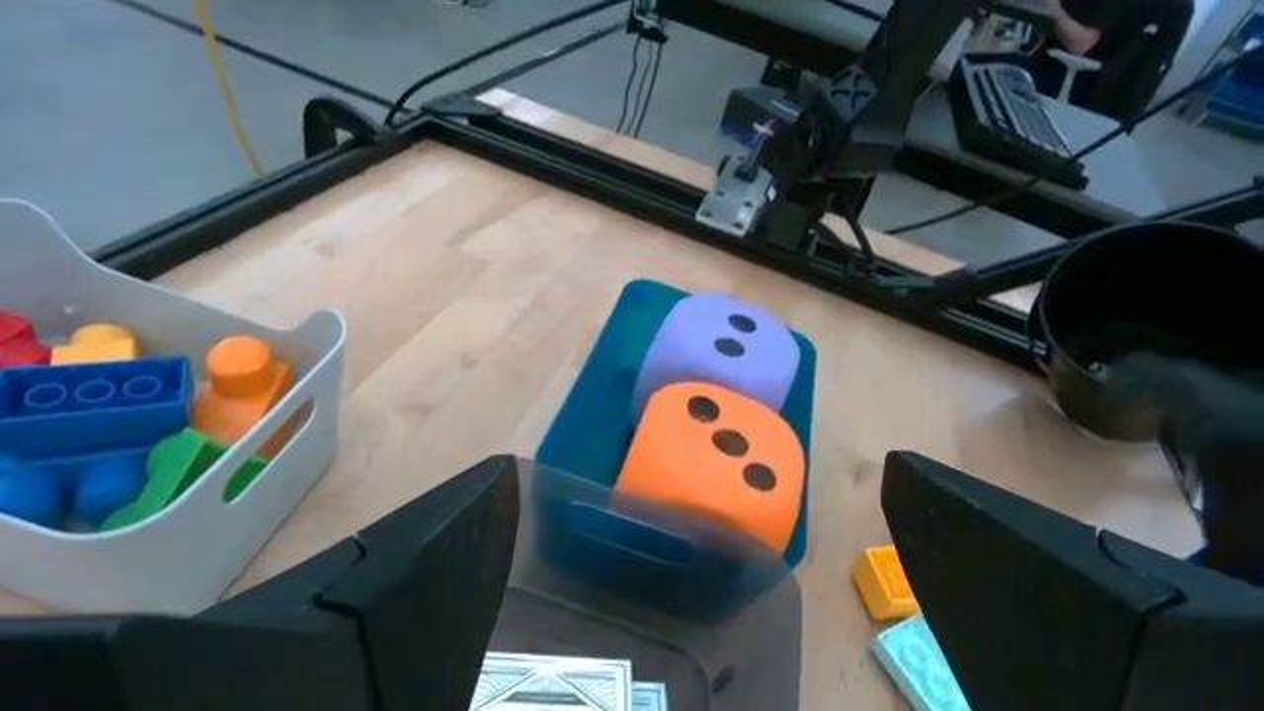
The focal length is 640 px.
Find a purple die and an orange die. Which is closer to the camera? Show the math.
Purple die: pixel (725, 346), depth ≈ 35.0 cm
Orange die: pixel (713, 465), depth ≈ 28.3 cm
Comparison: 28.3 < 35.0
Closer to the camera: orange die
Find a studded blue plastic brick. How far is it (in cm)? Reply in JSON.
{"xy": [93, 405], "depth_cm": 26.3}
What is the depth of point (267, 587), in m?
0.063
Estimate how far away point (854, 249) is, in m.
0.601
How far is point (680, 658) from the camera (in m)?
0.296
